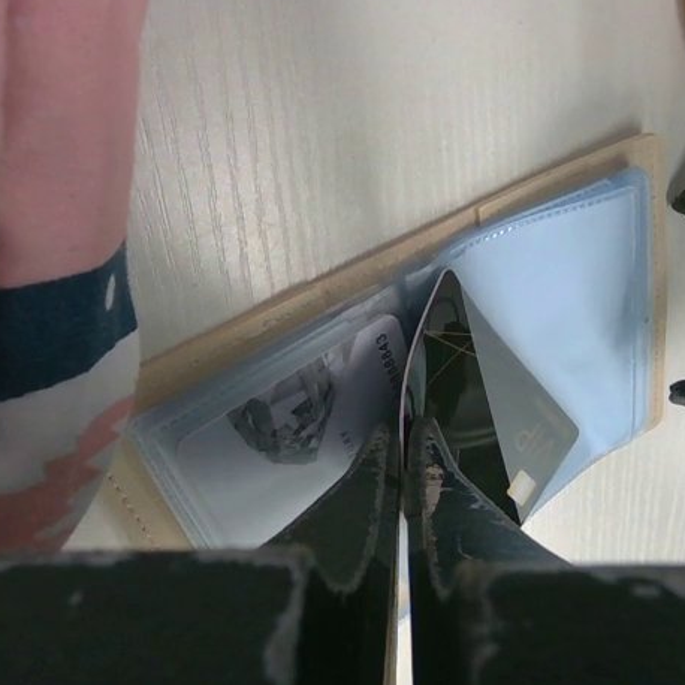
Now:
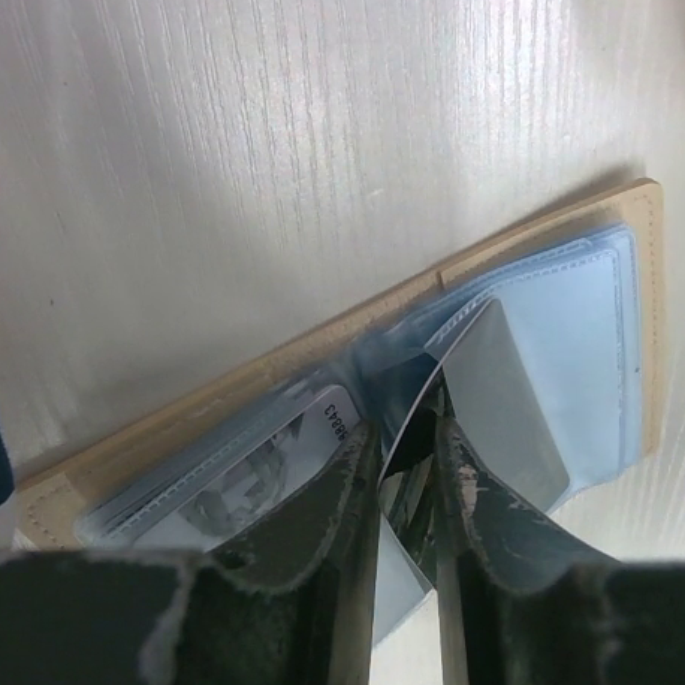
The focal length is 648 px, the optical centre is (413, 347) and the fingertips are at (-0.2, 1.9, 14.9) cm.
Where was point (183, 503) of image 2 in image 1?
[232, 407]
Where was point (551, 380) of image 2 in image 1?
[570, 328]
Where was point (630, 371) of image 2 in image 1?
[640, 322]
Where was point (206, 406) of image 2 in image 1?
[263, 326]
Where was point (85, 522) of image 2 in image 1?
[138, 421]
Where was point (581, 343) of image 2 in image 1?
[596, 288]
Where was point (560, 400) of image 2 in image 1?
[579, 350]
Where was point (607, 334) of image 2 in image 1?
[620, 280]
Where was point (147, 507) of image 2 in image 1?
[196, 409]
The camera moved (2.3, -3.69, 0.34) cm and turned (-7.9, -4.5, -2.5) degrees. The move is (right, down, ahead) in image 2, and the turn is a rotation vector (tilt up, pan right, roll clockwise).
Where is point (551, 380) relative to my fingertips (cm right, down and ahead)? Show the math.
Match in image 1: (570, 328)
Lens distortion: small
Without the rotation = (570, 328) rotated by (7.9, 4.5, 2.5) degrees = (630, 244)
Disparity in y = 244 - 380 = -136 px
Pixels from centre = 244 - 347 = -103 px
Depth = (focal length * move down - pixels from centre * move ahead) / disparity = (648 * (-3.69) - (-103) * 0.34) / (-136) = (-2391.12 - (-35.02)) / (-136) = -2356.1 / (-136) = 17.3 cm
Right of the camera = (x - centre x) * depth / focal length = (551 - 413) * 17.3 / 648 = 3.7 cm
Down from the camera = (y - centre y) * depth / focal length = (380 - 347) * 17.3 / 648 = 0.9 cm
Offset = (right, down, depth) - fingertips = (3.7, 0.9, 17.3) - (-0.2, 1.9, 14.9) = (3.9, -1.0, 2.4) cm
Between the fingers? no
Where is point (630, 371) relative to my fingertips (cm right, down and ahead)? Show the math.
Match in image 1: (640, 322)
Lens distortion: small
Without the rotation = (640, 322) rotated by (7.9, 4.5, 2.5) degrees = (706, 241)
Disparity in y = 241 - 371 = -130 px
Pixels from centre = 241 - 347 = -106 px
Depth = (focal length * move down - pixels from centre * move ahead) / disparity = (648 * (-3.69) - (-106) * 0.34) / (-130) = (-2391.12 - (-36.04)) / (-130) = -2355.08 / (-130) = 18.1 cm
Right of the camera = (x - centre x) * depth / focal length = (630 - 413) * 18.1 / 648 = 6.1 cm
Down from the camera = (y - centre y) * depth / focal length = (371 - 347) * 18.1 / 648 = 0.7 cm
Offset = (right, down, depth) - fingertips = (6.1, 0.7, 18.1) - (-0.2, 1.9, 14.9) = (6.3, -1.2, 3.2) cm
Between the fingers? no
